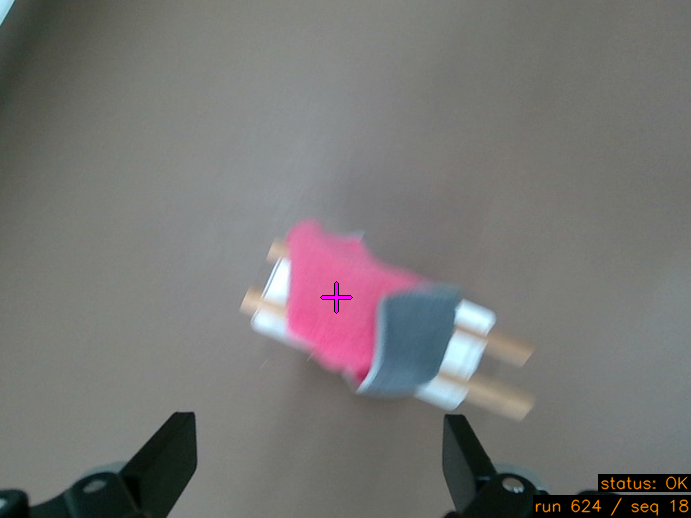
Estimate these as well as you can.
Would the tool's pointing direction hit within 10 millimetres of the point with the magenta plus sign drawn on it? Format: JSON {"estimate": false}
